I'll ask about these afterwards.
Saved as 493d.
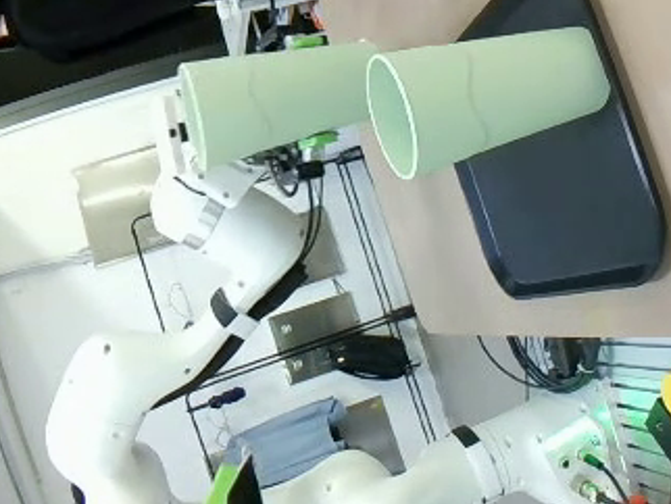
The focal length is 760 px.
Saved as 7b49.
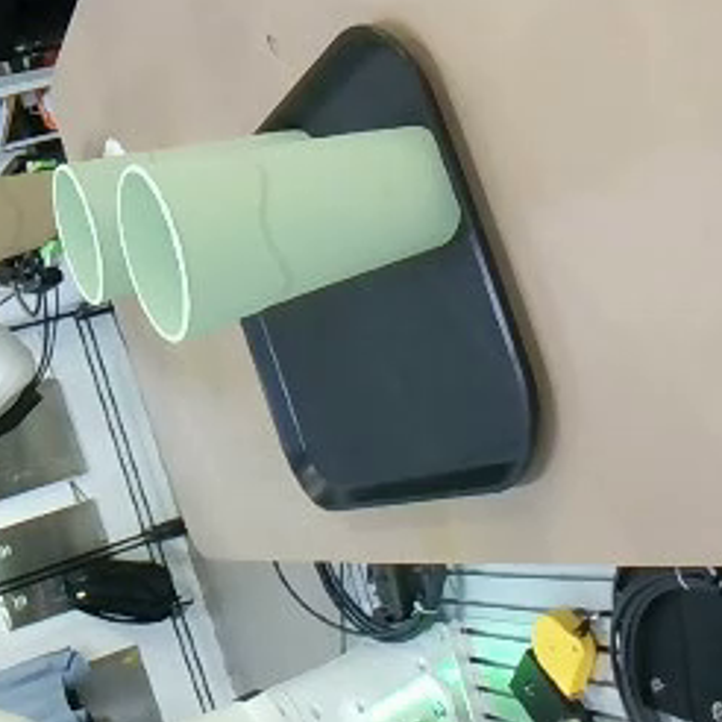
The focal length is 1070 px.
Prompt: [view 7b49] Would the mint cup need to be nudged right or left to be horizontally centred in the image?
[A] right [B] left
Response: A

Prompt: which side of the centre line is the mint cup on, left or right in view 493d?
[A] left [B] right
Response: B

